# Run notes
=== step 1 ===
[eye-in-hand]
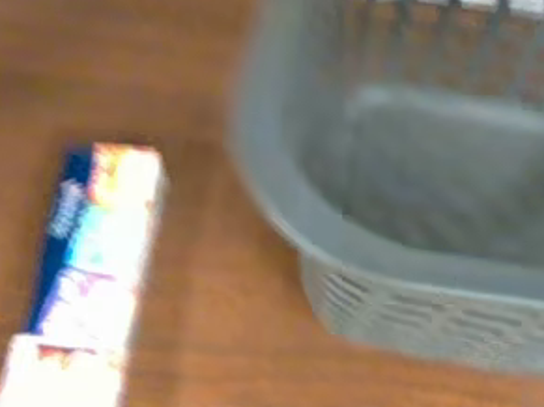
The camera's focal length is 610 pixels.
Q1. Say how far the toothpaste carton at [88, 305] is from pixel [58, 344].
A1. 31 mm or so.

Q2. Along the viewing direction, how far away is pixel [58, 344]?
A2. 403 mm, roughly.

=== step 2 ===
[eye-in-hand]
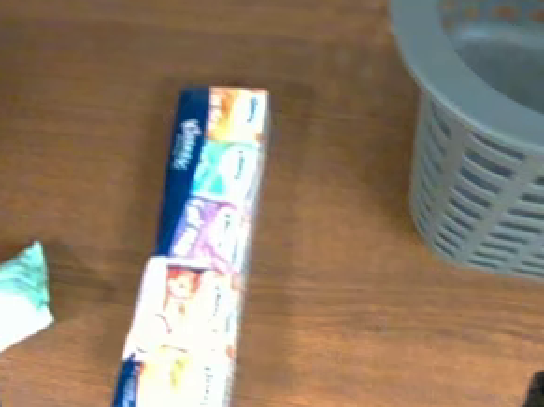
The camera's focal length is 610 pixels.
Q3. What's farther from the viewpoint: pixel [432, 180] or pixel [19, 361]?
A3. I'd go with pixel [19, 361].

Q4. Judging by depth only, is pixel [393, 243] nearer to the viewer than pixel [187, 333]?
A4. No

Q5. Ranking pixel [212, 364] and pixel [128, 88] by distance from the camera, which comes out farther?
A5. Pixel [128, 88], it's more distant.

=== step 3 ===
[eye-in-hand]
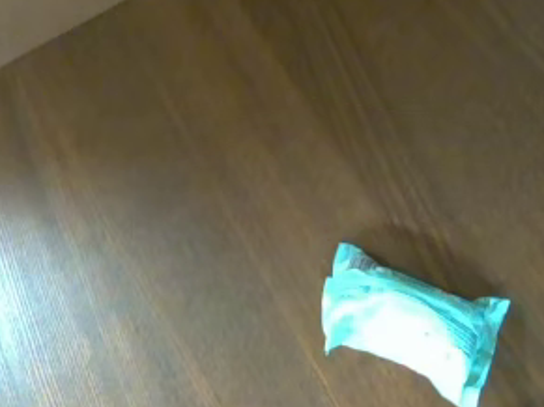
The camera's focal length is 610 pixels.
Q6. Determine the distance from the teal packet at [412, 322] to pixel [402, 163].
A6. Somewhere around 132 mm.

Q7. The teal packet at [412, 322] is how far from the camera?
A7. Maybe 386 mm.

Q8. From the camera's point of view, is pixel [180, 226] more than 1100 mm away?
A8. No

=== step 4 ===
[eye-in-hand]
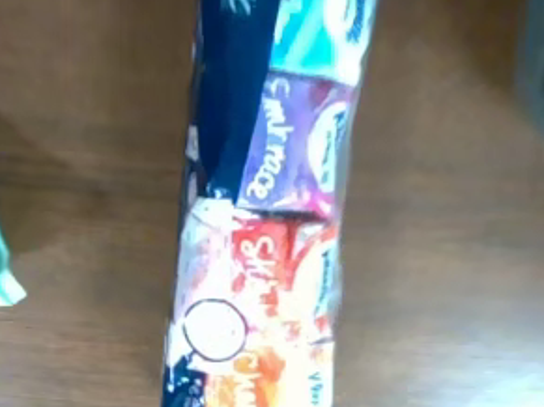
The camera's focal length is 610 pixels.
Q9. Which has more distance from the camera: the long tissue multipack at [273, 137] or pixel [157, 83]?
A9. Pixel [157, 83] is further.

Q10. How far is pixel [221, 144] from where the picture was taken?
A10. It's 237 mm away.

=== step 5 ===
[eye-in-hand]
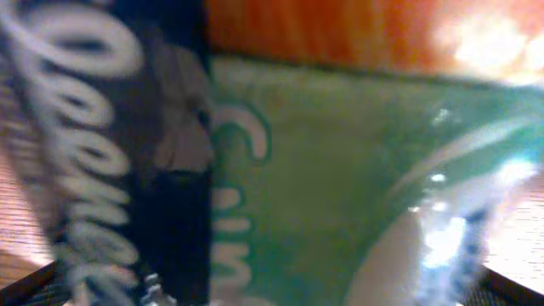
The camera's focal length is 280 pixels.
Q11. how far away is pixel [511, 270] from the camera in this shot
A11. Estimated at 116 mm.

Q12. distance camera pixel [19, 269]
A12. I'd say 123 mm.

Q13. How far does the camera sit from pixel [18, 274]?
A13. It's roughly 124 mm from the lens.

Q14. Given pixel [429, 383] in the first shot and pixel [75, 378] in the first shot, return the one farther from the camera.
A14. It would be pixel [429, 383] in the first shot.

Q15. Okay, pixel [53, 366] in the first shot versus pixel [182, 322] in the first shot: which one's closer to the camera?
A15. The closer one is pixel [53, 366] in the first shot.

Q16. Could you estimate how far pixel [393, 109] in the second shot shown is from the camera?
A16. Roughly 547 mm.

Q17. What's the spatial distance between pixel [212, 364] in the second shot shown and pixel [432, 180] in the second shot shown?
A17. roughly 189 mm

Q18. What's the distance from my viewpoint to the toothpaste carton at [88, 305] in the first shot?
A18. Depth: 416 mm.

